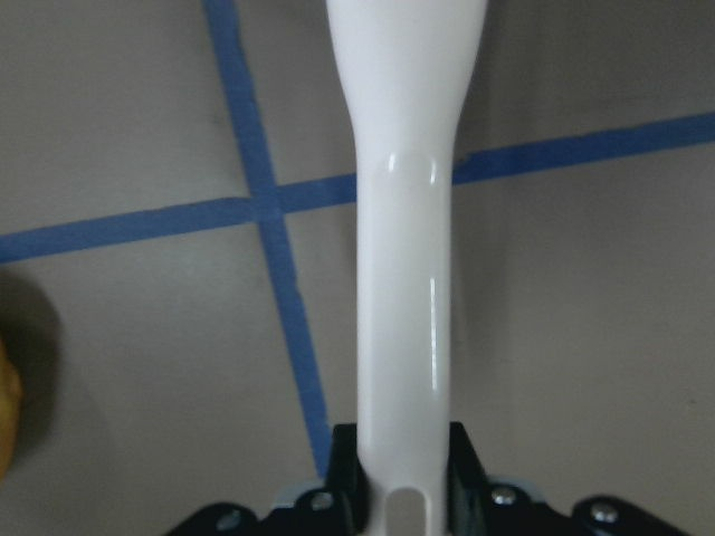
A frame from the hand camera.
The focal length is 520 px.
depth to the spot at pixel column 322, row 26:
16.3 cm
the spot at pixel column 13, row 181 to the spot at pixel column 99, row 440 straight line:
10.8 cm
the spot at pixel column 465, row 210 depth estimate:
18.5 cm
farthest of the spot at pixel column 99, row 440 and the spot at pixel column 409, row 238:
the spot at pixel column 99, row 440
